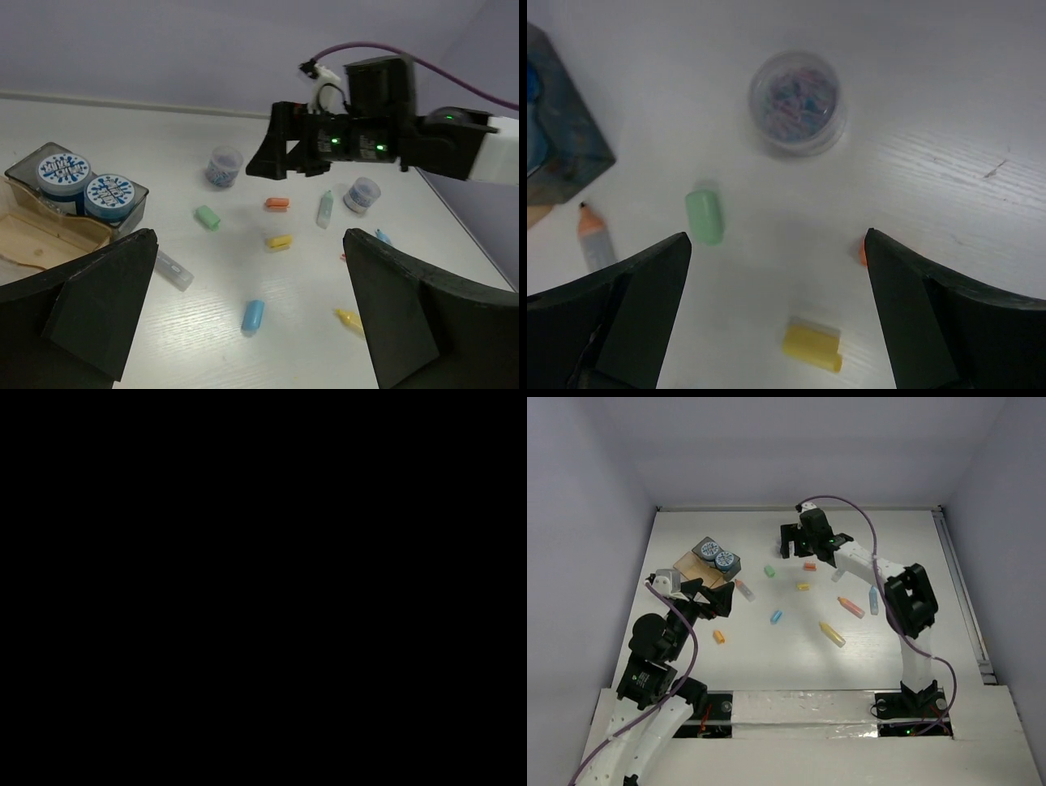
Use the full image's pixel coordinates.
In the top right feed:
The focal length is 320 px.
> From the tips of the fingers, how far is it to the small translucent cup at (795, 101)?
approximately 0.095 m
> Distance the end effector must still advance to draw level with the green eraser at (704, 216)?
approximately 0.067 m
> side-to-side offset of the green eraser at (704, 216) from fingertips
0.059 m to the left
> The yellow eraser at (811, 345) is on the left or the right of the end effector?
right
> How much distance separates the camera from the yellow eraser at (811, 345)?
approximately 0.230 m
